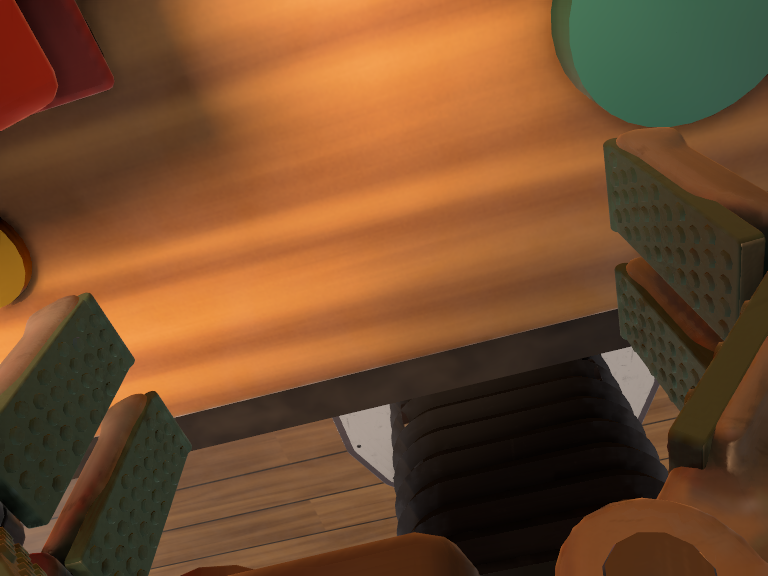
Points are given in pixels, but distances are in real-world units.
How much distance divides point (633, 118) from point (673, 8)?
4.6 cm

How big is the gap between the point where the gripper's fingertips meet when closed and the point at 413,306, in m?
0.214

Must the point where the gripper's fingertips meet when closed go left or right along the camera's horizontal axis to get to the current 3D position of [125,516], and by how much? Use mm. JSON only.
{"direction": "left", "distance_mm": 50}

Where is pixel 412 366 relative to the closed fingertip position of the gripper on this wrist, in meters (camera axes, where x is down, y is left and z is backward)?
(0.053, -0.025, -0.301)

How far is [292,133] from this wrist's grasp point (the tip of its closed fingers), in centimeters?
18.3

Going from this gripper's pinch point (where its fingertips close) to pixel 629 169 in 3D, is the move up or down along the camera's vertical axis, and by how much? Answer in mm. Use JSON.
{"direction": "up", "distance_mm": 27}

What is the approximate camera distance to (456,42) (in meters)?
0.274

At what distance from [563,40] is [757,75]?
87 mm

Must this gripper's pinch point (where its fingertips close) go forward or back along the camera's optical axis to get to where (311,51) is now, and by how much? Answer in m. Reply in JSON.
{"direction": "forward", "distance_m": 0.138}

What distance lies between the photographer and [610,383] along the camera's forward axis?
74.4cm

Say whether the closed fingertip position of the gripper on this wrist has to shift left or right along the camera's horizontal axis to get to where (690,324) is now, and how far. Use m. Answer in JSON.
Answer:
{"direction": "right", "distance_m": 0.061}

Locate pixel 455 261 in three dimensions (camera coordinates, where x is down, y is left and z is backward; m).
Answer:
(-0.015, -0.041, -0.334)

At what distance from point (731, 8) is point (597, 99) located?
0.062 meters

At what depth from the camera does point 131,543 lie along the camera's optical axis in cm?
11.9

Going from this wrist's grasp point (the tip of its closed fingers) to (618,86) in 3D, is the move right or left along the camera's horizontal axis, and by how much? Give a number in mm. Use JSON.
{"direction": "right", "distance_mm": 107}

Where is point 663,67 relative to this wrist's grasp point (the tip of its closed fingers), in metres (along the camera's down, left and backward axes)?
(-0.102, -0.125, -0.119)

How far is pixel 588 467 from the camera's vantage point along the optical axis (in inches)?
23.72

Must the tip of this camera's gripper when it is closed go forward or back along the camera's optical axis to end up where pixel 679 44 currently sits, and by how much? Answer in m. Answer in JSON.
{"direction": "forward", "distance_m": 0.115}

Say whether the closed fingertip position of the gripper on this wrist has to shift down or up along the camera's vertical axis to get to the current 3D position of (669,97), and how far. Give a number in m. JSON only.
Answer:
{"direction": "up", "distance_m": 0.091}

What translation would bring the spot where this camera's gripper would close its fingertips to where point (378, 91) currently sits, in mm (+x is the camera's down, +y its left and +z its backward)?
(-101, -1, -148)
